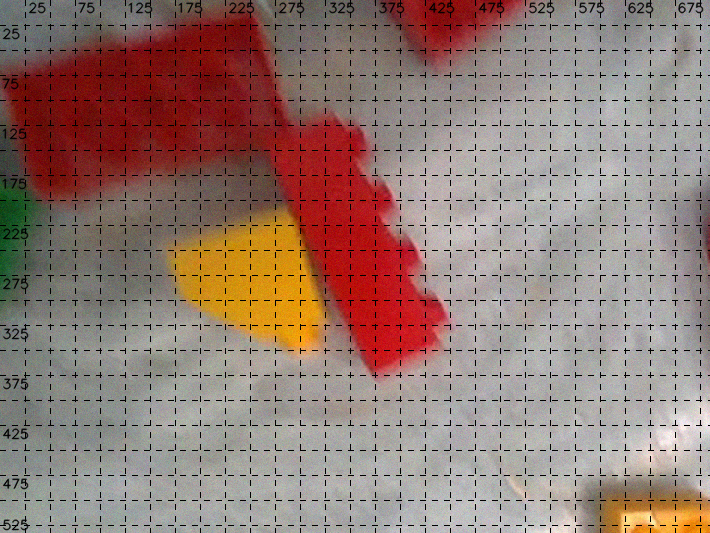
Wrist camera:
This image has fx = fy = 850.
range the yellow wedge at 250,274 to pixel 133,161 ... 4.1 cm
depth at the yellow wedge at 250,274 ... 20.8 cm
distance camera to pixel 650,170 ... 24.2 cm
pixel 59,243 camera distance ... 23.8 cm
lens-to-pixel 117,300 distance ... 23.8 cm
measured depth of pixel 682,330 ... 24.2 cm
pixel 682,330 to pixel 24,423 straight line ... 18.8 cm
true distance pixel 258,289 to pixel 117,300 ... 5.1 cm
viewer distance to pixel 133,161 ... 21.7 cm
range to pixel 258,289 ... 20.8 cm
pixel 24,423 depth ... 23.8 cm
